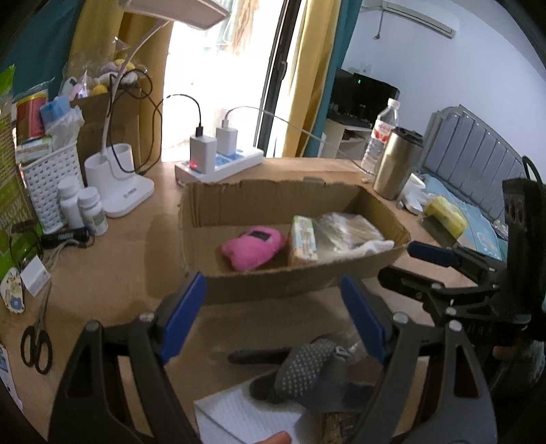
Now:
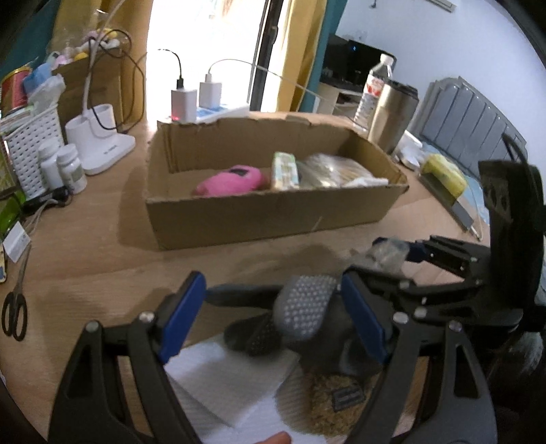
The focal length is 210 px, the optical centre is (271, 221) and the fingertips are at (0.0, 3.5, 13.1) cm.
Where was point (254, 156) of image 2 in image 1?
[273, 214]
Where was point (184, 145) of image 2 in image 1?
[208, 203]
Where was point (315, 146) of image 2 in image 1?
[328, 204]
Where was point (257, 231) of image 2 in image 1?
[279, 292]
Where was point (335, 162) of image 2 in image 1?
[347, 222]
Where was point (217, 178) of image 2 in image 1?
[242, 241]
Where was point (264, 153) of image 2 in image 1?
[282, 212]
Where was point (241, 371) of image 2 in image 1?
[263, 413]
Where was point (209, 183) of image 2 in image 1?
[235, 246]
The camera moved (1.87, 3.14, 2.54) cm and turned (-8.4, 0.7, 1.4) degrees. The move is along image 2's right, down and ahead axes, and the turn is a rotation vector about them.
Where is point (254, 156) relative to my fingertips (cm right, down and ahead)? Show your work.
Same point in image 1: (273, 214)
Lens distortion: too large to triangulate
Estimated depth ≈ 25.6 cm
Right of the camera ≈ -2.1 cm
Down from the camera ≈ -8.1 cm
Offset = (right, down, depth) − fingertips = (-2.1, -8.1, 25.6) − (0.0, 3.5, 13.1) = (-2.1, -11.6, 12.5) cm
Between the fingers? no
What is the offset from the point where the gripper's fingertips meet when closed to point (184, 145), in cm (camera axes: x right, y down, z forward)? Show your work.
Same point in image 1: (208, 203)
Lens distortion: too large to triangulate
Estimated depth ≈ 21.2 cm
Right of the camera ≈ -9.9 cm
Down from the camera ≈ -8.5 cm
Offset = (right, down, depth) − fingertips = (-9.9, -8.5, 21.2) − (0.0, 3.5, 13.1) = (-9.9, -12.0, 8.1) cm
Between the fingers? no
